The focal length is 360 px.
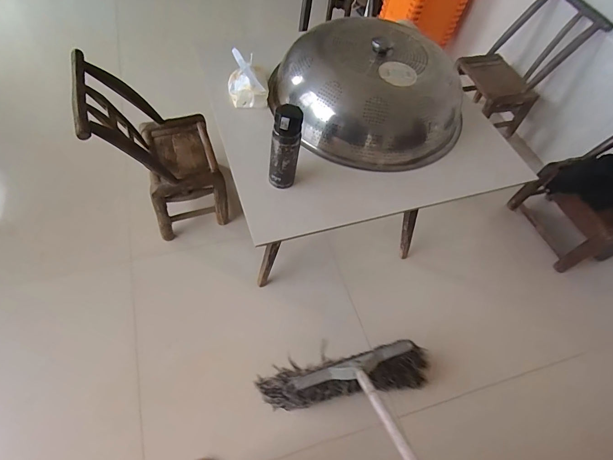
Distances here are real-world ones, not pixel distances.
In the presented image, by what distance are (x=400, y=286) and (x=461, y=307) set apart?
0.293 meters

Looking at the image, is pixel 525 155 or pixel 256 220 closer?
pixel 256 220

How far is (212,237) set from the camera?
5.149 feet

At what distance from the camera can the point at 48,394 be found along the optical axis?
127.5cm

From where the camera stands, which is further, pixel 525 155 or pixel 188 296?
pixel 525 155

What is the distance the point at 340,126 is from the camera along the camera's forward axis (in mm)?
1040

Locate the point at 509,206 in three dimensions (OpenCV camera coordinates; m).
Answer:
(0.984, -0.116, 1.798)

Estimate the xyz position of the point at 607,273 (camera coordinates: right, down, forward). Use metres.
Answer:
(1.329, 0.193, 1.654)

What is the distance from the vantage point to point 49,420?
1.225m

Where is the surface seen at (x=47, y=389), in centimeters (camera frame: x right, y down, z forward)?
(-96.8, 59.5, 128.7)

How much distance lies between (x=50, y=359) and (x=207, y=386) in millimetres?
641

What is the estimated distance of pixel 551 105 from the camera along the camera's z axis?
1.996 m

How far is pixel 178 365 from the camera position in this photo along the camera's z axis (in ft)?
4.293

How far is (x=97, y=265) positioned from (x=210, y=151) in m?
0.689

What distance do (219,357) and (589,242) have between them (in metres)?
1.564

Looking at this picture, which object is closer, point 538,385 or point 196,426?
point 196,426

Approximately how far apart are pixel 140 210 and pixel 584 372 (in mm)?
1986

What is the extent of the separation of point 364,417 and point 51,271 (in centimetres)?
138.8

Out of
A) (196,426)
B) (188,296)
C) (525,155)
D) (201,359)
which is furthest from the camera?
(525,155)

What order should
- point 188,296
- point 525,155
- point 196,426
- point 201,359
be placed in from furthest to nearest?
1. point 525,155
2. point 188,296
3. point 201,359
4. point 196,426

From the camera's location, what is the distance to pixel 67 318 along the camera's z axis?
1.401 m

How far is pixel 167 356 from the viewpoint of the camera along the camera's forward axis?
1.315 metres

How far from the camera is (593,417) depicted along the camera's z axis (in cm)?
151.3
